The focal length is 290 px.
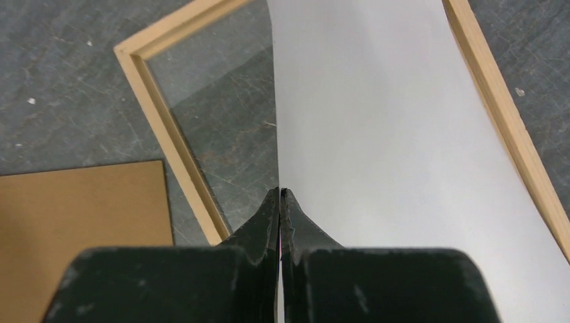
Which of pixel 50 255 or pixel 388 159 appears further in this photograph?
pixel 50 255

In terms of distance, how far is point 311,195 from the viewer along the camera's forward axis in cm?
28.6

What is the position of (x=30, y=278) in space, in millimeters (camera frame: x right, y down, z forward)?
(-310, 142, 353)

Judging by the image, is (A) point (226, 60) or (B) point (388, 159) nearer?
(B) point (388, 159)

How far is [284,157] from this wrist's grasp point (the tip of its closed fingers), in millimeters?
137

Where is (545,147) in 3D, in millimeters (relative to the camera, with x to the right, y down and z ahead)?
(268, -15, 295)

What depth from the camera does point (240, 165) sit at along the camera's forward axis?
0.322 m

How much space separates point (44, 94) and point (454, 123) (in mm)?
451

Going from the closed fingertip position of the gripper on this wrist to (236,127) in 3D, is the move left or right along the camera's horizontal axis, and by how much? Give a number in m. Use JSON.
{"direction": "left", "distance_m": 0.050}

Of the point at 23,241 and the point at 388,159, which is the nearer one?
the point at 388,159

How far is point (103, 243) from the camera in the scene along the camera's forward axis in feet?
1.118

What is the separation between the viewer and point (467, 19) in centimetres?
27.2

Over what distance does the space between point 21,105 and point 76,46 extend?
97 mm

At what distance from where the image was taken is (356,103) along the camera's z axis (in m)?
0.285

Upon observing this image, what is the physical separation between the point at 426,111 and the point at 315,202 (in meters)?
0.141

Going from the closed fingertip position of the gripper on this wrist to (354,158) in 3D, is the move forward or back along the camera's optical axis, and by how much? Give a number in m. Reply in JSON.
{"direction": "forward", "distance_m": 0.137}

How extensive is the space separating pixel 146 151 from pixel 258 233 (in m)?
0.287

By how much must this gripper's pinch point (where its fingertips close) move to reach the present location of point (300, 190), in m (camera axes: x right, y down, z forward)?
(0.018, 0.011, 0.135)

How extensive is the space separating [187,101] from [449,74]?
0.273 meters

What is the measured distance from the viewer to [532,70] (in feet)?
0.952

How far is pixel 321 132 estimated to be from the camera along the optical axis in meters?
0.285

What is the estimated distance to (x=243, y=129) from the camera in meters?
0.318

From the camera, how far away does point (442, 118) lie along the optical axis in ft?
0.935

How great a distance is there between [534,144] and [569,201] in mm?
69

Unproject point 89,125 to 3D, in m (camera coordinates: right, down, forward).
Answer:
(-0.225, -0.043, 0.333)
